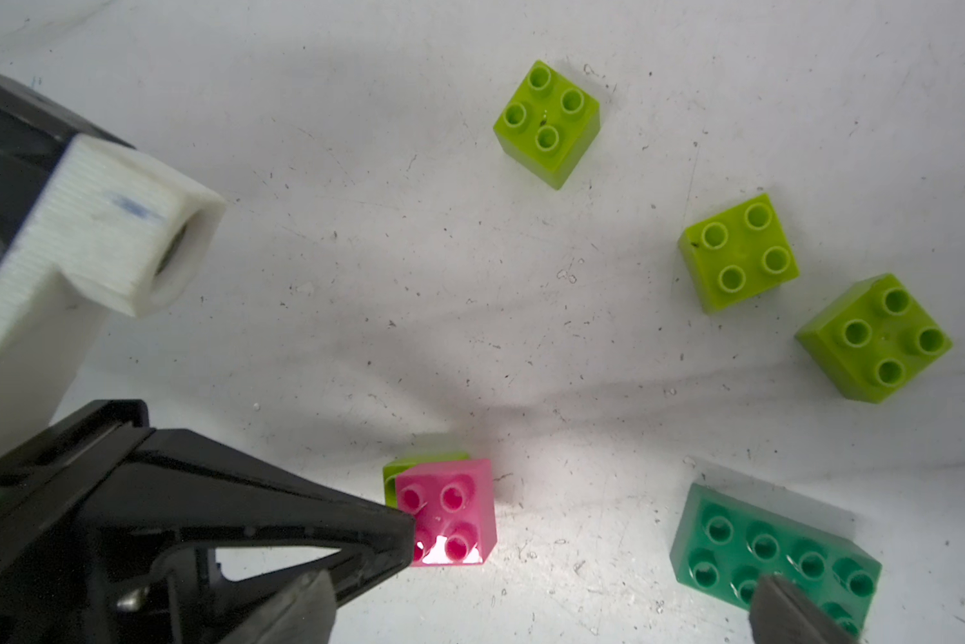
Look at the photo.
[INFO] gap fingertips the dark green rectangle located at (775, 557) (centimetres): 10
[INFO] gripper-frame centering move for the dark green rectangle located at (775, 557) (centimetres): 8 to the right; 4 down
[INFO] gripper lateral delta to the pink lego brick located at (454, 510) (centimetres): 3 to the left
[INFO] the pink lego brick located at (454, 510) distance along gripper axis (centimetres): 5
